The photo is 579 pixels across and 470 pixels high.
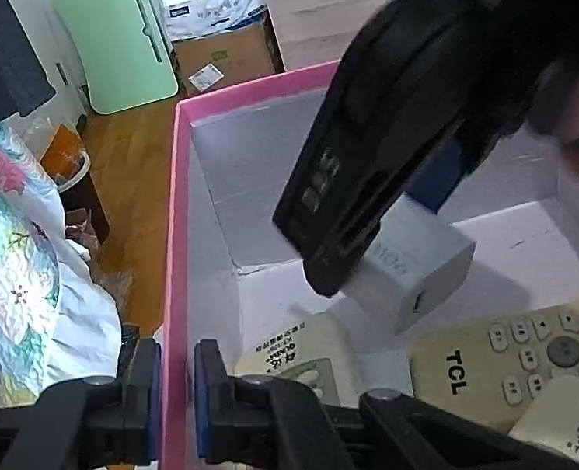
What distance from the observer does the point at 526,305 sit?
269 mm

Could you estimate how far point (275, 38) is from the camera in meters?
2.044

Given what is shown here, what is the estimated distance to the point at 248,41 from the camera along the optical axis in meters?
2.017

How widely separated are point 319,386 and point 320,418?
12.4 centimetres

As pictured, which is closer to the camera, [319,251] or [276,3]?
[319,251]

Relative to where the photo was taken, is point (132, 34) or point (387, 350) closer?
point (387, 350)

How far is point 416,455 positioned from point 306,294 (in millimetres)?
229

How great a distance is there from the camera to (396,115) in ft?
0.402

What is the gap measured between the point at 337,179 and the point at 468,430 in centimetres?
7.5

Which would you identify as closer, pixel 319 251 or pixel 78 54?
pixel 319 251

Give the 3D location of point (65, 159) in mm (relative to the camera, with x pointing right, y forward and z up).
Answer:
(-581, 1432, 199)

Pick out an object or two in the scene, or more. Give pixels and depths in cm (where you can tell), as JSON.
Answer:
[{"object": "pink box", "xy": [174, 235]}, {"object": "TCL remote", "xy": [545, 351], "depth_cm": 22.8}]

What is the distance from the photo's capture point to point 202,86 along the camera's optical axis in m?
2.150

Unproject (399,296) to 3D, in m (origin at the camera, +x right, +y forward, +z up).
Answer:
(0.040, 0.204, -0.022)

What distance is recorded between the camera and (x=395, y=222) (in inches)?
8.86

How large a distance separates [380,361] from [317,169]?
0.433ft

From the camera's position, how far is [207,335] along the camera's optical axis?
20.1cm

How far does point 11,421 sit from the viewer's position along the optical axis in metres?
0.081
